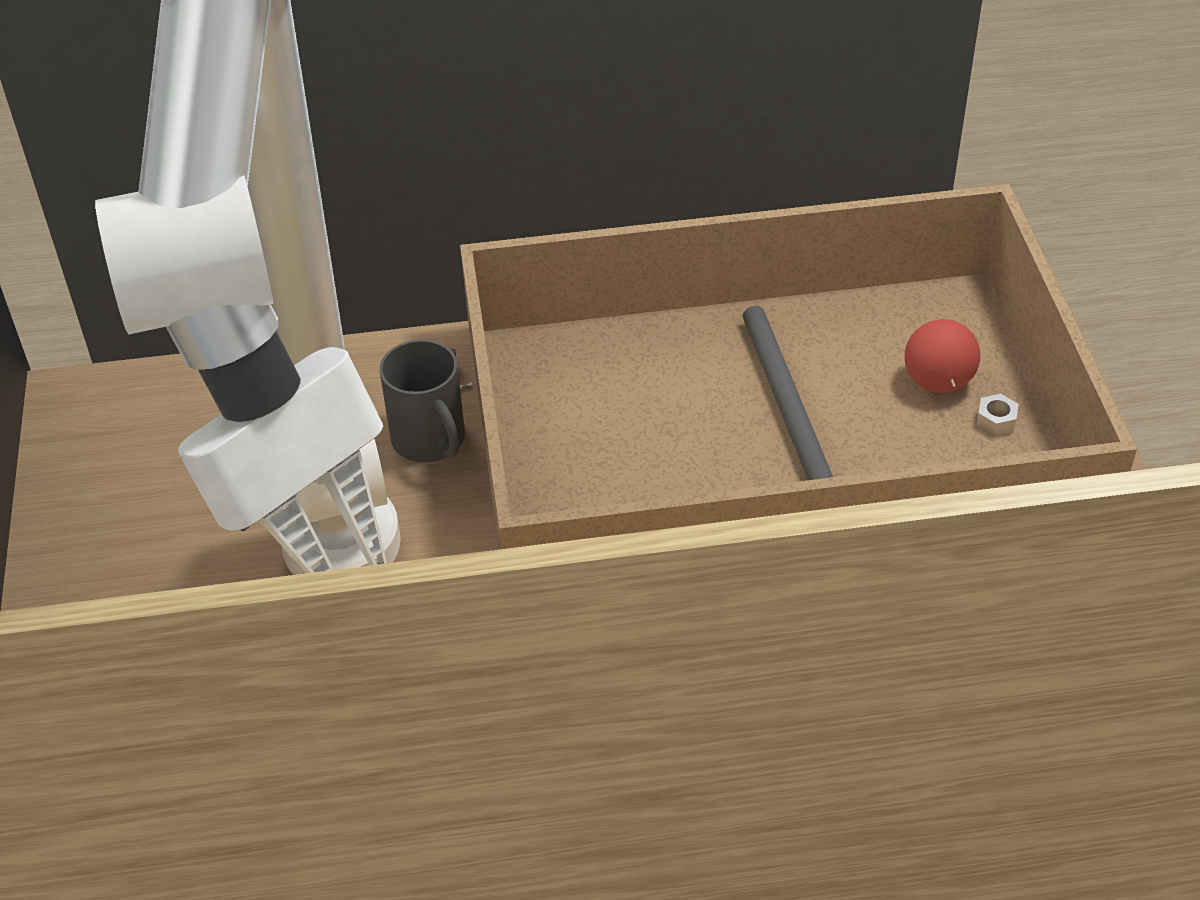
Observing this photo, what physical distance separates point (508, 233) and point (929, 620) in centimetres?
116.0

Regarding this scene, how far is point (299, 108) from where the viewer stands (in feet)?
4.136

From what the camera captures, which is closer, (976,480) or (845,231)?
(976,480)

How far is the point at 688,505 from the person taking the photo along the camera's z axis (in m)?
1.625

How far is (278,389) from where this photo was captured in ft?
3.916

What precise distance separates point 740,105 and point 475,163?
1.125 ft

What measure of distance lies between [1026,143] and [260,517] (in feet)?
7.812

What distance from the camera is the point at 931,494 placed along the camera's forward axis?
65.51 inches

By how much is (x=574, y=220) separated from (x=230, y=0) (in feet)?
4.055

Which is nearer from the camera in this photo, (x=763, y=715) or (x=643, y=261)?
(x=763, y=715)

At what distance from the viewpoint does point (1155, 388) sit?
9.308 ft

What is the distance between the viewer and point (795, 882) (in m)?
1.577

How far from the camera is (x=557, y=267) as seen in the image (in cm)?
190.8

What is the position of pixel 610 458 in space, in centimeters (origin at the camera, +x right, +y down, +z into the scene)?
(1.1, 0.9, 182.6)

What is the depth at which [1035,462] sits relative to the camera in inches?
65.03

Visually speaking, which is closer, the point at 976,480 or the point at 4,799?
the point at 4,799

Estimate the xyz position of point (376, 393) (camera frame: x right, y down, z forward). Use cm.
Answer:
(-24.0, -6.1, 190.4)
